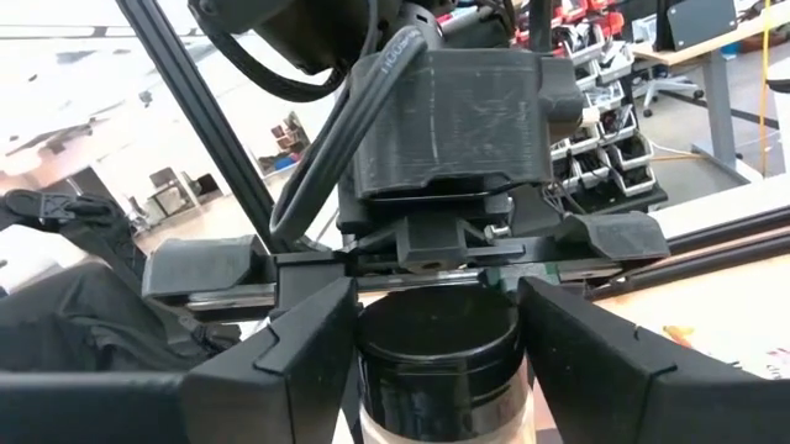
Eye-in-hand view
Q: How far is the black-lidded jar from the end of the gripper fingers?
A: 31 mm
